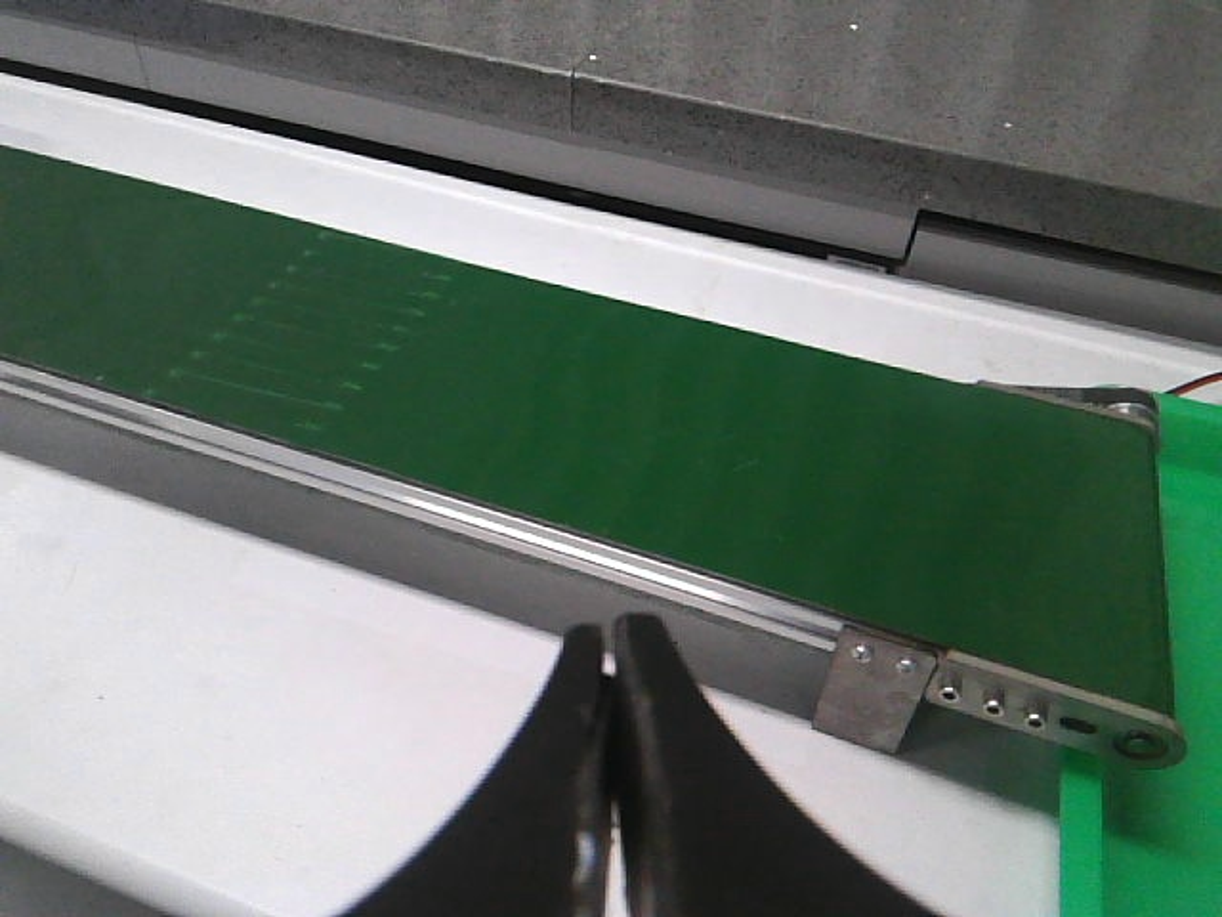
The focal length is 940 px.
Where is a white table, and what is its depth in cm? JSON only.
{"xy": [231, 652], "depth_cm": 39.3}
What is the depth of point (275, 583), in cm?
41.8
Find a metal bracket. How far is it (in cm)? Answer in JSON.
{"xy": [879, 694], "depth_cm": 34.7}
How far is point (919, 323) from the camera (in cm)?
57.1
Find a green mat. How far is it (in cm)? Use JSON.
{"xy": [1146, 841], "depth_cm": 34.8}
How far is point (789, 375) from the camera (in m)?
0.426
